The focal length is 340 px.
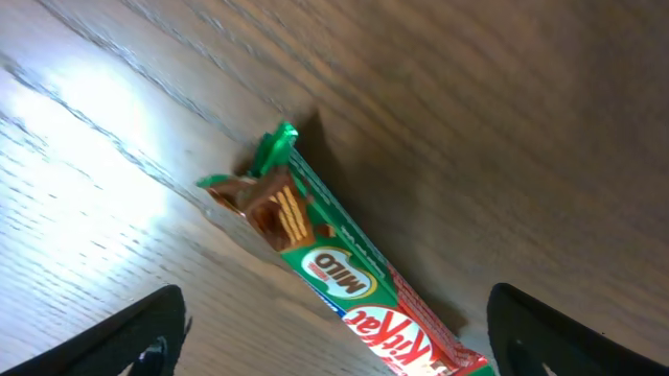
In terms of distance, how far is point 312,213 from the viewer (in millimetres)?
112

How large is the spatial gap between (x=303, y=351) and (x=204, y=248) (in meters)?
0.07

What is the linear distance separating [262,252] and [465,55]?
0.10m

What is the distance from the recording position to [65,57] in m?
0.11

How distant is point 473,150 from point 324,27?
2.69 inches

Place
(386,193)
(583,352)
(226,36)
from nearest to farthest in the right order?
1. (583,352)
2. (226,36)
3. (386,193)

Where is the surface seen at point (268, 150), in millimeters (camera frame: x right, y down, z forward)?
(-21, -12, 111)

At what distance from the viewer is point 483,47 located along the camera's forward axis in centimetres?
11.3

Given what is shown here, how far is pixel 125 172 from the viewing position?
12.4cm

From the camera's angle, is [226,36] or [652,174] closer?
[226,36]

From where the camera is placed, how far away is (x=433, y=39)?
0.366ft

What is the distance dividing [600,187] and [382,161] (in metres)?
0.09

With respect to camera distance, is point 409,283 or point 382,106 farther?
point 409,283

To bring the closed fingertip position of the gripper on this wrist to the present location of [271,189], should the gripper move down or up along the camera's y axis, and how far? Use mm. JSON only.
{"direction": "up", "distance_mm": 34}

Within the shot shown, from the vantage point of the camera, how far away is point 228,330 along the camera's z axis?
0.492 feet

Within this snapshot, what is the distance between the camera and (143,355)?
82mm

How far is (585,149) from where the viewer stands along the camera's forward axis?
4.96 inches

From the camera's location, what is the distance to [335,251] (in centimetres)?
11.6

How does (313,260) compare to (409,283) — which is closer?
(313,260)

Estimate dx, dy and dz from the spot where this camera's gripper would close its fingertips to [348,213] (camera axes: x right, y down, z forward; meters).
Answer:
(0.007, -0.024, 0.037)

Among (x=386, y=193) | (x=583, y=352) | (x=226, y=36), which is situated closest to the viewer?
(x=583, y=352)

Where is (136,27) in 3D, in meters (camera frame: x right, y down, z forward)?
(-0.063, -0.051, 0.108)

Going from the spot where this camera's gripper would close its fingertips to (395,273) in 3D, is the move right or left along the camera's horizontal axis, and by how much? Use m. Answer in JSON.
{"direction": "right", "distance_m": 0.026}

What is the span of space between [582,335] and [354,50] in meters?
0.10

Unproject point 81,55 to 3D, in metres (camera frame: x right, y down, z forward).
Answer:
(-0.082, -0.043, 0.110)

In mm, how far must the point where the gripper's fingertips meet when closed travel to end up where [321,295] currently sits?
28

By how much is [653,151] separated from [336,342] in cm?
14.9
